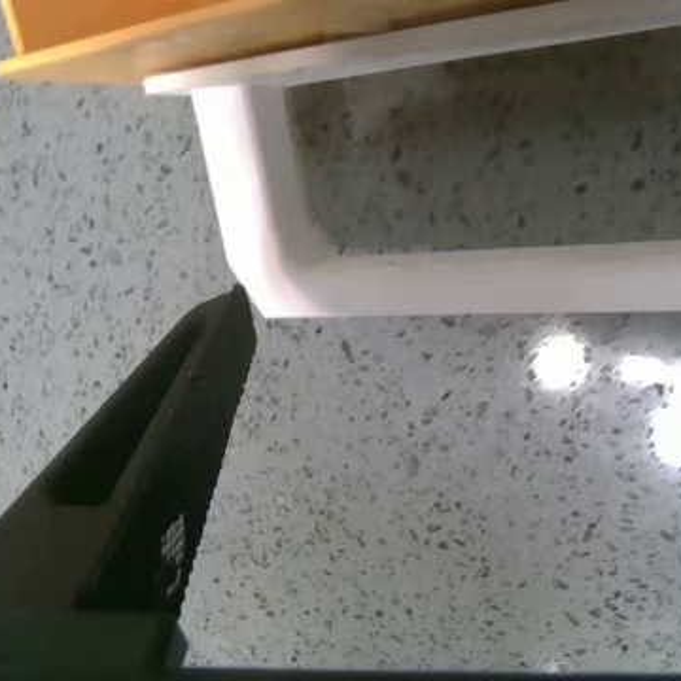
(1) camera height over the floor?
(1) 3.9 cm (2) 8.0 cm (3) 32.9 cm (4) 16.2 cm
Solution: (4) 16.2 cm
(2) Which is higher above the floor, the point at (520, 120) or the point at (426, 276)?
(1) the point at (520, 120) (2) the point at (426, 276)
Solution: (2) the point at (426, 276)
